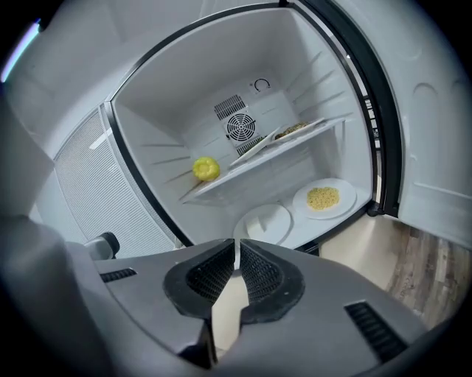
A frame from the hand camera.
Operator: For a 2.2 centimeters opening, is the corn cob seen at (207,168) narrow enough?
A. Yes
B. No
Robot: B. No
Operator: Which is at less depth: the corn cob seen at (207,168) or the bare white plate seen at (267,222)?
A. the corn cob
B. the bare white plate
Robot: A. the corn cob
